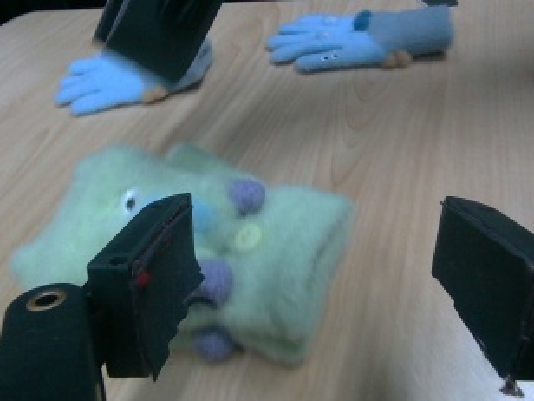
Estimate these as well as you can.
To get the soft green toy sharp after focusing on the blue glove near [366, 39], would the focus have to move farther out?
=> No.
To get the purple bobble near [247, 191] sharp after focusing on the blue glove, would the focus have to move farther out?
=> No.
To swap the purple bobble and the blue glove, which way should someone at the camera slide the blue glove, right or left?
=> Left.
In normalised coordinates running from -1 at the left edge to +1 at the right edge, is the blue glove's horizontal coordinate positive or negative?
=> Positive.
